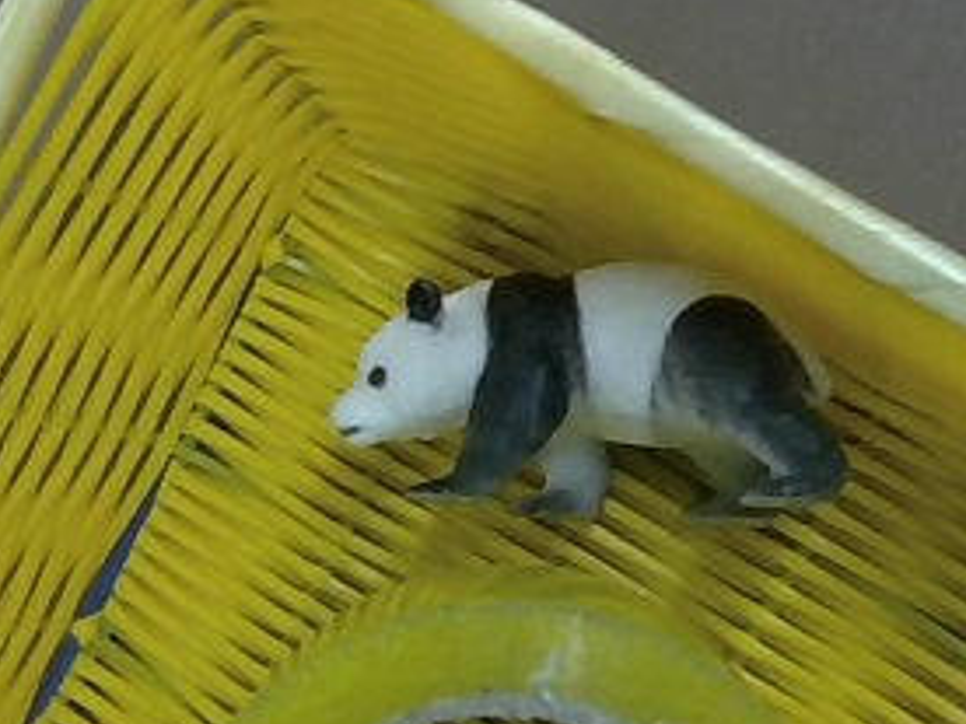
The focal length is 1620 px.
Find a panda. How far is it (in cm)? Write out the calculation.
Position in the image: (628, 351)
Edges: (348, 389), (824, 389)
Span in pixels = 824 - 348 = 476 px
Actual span ~ 8.3 cm
Distance = focal length * actual span / span in pixels = 1620 * 8.3 / 476 = 28.2 cm
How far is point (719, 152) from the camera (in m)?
0.241
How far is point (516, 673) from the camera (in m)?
0.248
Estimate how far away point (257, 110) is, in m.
0.304
